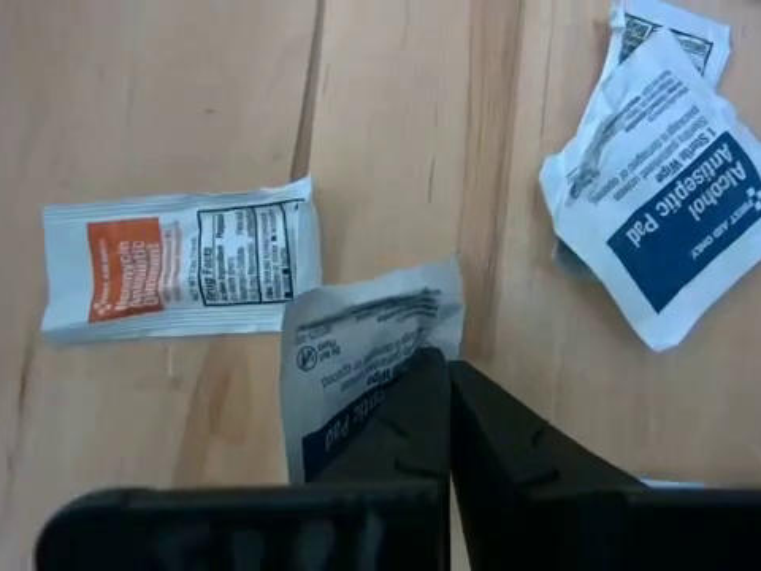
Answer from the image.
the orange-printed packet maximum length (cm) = 5.9
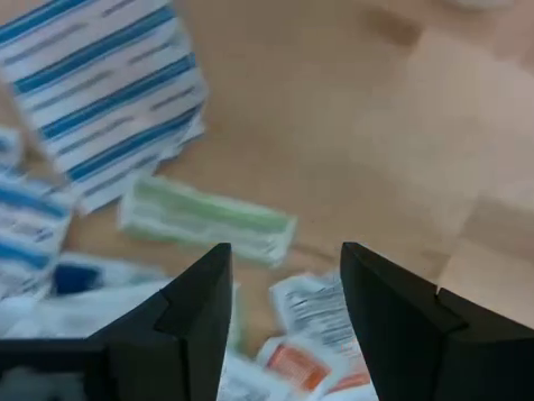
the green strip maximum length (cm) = 6.3
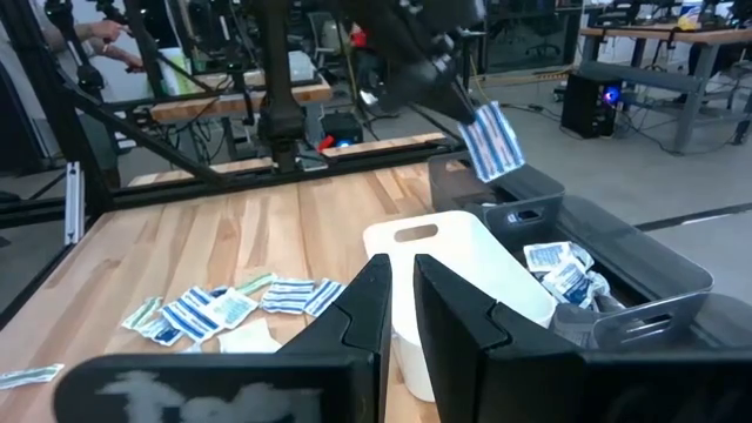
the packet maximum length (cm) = 8.0
